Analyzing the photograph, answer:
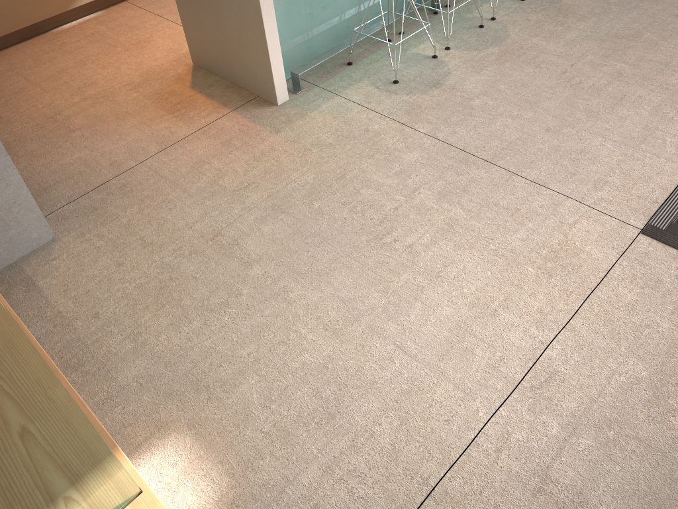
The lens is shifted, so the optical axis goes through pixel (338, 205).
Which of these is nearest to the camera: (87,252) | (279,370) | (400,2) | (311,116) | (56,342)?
(279,370)

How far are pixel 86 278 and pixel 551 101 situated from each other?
2.33m

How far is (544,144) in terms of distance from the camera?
2.71m

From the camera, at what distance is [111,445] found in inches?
63.2

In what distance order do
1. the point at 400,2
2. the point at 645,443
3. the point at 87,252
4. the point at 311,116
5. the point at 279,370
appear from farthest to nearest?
the point at 400,2, the point at 311,116, the point at 87,252, the point at 279,370, the point at 645,443

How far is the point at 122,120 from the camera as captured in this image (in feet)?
10.4

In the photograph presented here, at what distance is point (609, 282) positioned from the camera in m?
2.09

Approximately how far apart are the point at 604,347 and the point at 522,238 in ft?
1.74

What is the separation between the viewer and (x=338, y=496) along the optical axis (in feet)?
5.32

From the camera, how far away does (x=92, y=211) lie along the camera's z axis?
2622 mm

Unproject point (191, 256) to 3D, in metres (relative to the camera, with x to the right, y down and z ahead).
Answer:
(-0.59, 0.20, 2.36)

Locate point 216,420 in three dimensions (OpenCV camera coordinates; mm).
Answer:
(-382, 669, 1821)

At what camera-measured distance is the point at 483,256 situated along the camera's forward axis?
2.23 meters

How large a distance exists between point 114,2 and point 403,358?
3.74 metres

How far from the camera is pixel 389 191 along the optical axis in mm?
2558

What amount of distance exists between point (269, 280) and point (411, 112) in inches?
49.4

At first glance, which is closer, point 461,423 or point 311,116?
point 461,423

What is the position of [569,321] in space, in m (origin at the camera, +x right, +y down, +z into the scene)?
(0.78, 0.39, 1.98)

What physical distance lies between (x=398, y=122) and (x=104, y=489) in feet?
6.83

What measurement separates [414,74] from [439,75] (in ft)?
0.46

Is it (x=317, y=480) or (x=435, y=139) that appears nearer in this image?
(x=317, y=480)

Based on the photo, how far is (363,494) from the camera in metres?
1.62

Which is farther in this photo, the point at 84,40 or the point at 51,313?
the point at 84,40
